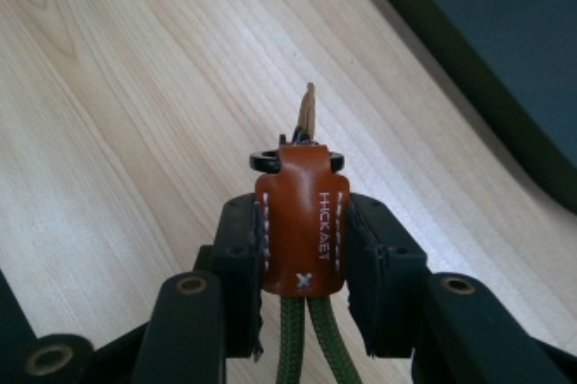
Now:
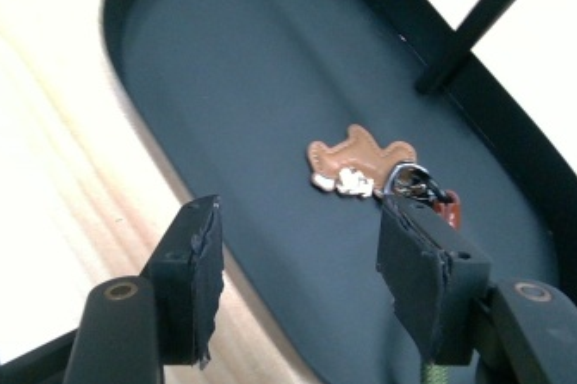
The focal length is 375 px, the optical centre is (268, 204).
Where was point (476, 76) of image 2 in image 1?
out of view
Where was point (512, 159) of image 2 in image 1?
out of view
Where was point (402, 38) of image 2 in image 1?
out of view
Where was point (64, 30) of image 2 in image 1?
out of view
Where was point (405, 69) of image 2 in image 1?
out of view
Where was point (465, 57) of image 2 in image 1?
out of view
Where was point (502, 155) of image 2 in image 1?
out of view
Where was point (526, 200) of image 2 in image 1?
out of view
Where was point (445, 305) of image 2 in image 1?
on the gripper
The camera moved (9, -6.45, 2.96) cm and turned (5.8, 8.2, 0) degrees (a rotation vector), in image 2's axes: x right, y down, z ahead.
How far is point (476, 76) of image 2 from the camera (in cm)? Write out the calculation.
In image 1: out of view, so can't triangulate
Depth by eye ≈ 19.0 cm
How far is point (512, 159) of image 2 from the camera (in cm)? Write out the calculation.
In image 1: out of view, so can't triangulate
Depth by eye ≈ 19.6 cm
